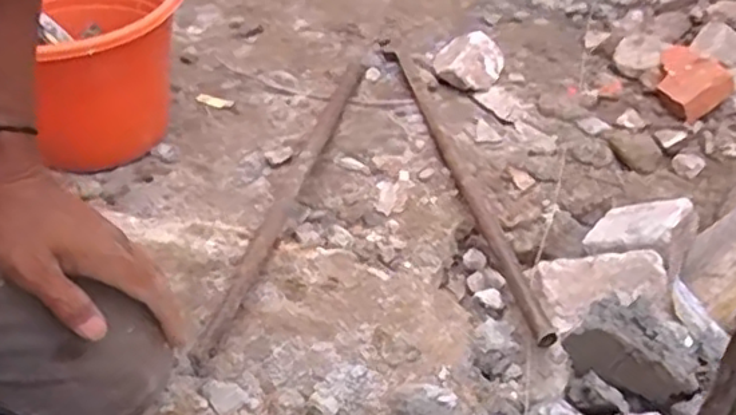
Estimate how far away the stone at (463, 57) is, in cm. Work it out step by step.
Opposite edges: (431, 61), (504, 60)
Real span ~ 10.8 cm
Span in the image = sqrt((504 - 431)**2 + (61 - 60)**2) = 73 px
Focal length ~ 760 px
Depth = focal length * real span / span in the image = 760 * 10.8 / 73 = 112.4 cm
